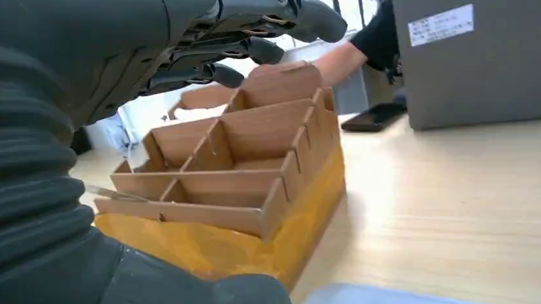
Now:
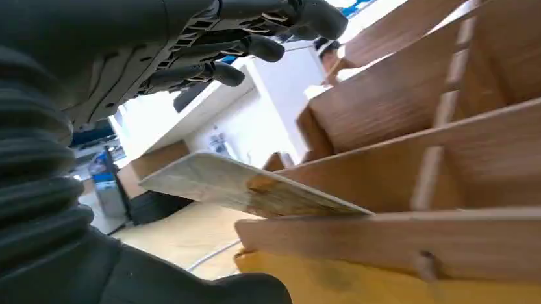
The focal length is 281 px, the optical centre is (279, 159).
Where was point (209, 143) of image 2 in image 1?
hidden
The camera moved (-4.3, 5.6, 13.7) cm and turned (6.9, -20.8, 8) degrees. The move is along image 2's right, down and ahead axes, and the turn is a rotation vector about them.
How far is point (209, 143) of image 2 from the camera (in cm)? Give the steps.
Same point in image 1: hidden, so can't triangulate
Estimated depth ≈ 93.9 cm
